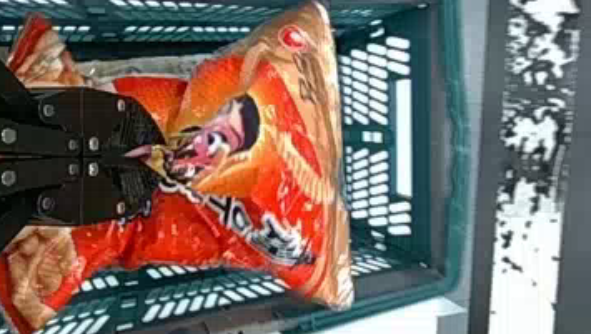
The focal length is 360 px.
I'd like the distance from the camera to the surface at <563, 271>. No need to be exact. Roughly 1.75 meters from the viewpoint.
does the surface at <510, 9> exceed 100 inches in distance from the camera nope
